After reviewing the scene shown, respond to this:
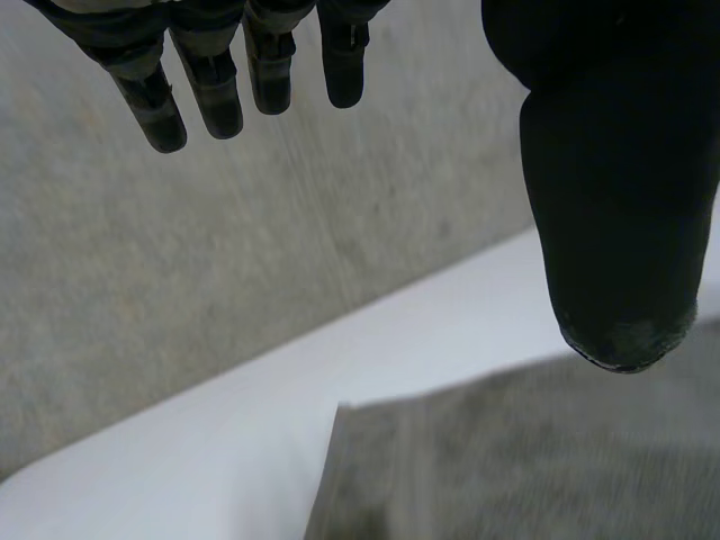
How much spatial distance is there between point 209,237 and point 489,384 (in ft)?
1.446

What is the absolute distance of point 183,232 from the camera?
63.6cm

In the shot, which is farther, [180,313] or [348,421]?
[180,313]

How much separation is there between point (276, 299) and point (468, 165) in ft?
1.350

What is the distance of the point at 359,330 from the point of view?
0.675 meters

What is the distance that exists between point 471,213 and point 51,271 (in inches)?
26.21

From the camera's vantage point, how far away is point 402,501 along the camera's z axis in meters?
0.345

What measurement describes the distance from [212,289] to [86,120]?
277mm

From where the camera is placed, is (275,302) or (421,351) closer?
(421,351)

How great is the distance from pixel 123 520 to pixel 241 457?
0.122 meters

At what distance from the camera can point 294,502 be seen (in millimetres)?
378

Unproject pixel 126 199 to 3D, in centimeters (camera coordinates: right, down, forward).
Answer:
(-32.1, -10.2, 60.2)

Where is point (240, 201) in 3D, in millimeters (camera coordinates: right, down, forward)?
(-180, -107, 657)

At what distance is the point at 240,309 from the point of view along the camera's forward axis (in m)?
0.686

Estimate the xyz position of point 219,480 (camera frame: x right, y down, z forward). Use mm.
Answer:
(-141, 208, 439)

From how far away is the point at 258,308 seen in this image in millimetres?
696

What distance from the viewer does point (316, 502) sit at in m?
0.371

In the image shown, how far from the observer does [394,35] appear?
0.697 meters

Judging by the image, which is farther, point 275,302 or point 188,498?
point 275,302

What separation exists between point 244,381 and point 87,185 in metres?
0.341

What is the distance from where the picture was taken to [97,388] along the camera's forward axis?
630 millimetres
